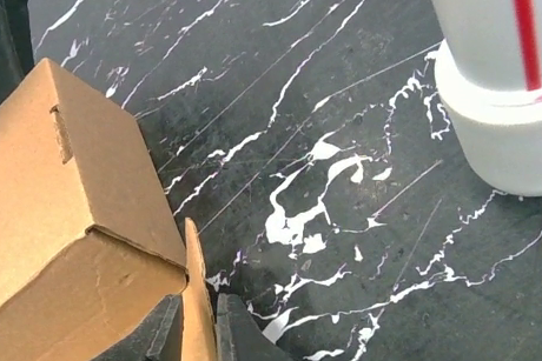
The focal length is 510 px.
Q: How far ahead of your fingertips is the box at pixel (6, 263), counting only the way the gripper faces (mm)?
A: 20
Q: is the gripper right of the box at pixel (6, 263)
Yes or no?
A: yes
